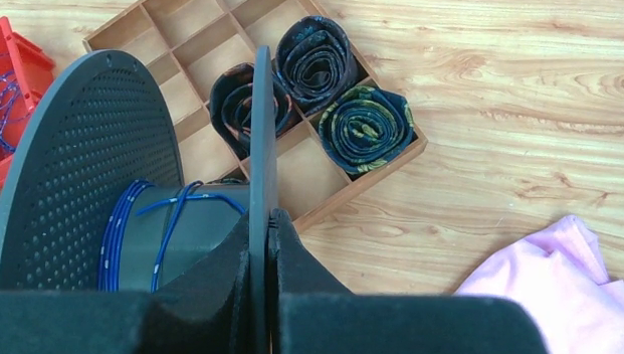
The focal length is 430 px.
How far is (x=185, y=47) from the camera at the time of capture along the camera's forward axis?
50.6 centimetres

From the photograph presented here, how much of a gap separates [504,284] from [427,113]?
0.19 metres

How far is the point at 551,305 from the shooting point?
16.08 inches

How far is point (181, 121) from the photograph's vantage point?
478 millimetres

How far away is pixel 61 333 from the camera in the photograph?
0.101 ft

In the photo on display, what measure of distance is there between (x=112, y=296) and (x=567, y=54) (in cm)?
55.6

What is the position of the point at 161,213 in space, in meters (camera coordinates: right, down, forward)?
(-0.057, 0.014, 0.161)

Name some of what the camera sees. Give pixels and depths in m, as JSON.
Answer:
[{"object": "spool", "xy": [94, 166], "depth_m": 0.143}]

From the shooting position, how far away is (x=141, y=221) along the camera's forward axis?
0.519 feet

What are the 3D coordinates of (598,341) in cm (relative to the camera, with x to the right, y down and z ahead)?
(25.0, 14.4, 39.7)

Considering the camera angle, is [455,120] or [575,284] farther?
[455,120]

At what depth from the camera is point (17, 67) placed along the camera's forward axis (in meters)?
0.48

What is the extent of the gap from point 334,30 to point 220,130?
0.518ft

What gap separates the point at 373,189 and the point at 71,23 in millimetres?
478

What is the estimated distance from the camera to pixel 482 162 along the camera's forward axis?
1.545 feet

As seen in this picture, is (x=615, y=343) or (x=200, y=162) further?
(x=200, y=162)

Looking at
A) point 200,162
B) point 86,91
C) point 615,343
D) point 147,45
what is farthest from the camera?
point 147,45

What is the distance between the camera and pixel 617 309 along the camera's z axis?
0.40m
